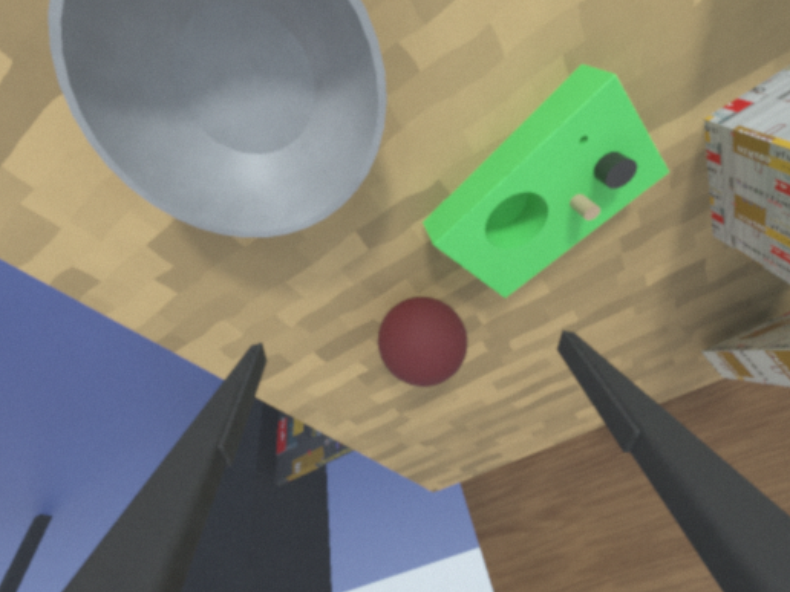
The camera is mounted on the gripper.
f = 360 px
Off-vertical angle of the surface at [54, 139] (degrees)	90 deg
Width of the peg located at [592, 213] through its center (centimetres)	0.8 cm
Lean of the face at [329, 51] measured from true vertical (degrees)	43 deg
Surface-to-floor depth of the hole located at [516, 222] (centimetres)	2.2 cm
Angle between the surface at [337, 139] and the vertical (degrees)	38 deg
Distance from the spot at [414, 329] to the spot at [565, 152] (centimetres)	11.5 cm
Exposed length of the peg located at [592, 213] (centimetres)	1.3 cm
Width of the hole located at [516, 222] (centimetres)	3.3 cm
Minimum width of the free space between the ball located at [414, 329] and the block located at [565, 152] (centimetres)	2.5 cm
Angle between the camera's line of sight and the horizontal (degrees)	47 deg
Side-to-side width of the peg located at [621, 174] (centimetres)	1.4 cm
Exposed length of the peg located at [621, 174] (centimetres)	1.0 cm
